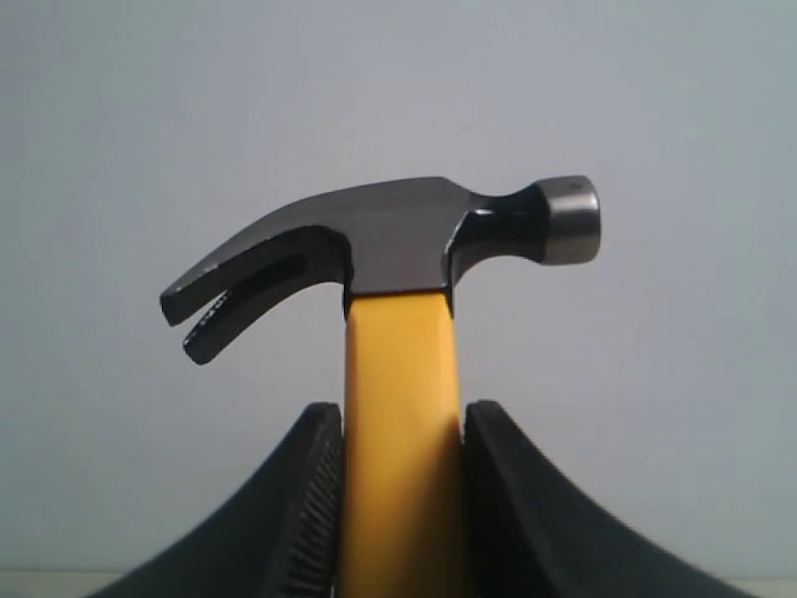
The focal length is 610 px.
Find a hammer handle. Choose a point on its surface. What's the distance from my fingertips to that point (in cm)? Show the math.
Where the fingertips would meet: pixel (404, 445), depth ≈ 12.0 cm
Hammer handle: pixel (402, 532), depth ≈ 9.9 cm
Ahead = object depth - fingertip depth = 9.9 - 12.0 = -2.1 cm
Right of the fingertips ≈ -0.1 cm
Down from the fingertips ≈ 0.8 cm
Straight-line distance = sqrt(ahead^2 + right^2 + down^2) = sqrt((-2.1)^2 + (-0.1)^2 + 0.8^2) = 2.2 cm
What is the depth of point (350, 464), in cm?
10.6
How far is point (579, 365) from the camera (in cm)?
48.4
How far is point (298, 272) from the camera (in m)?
0.155
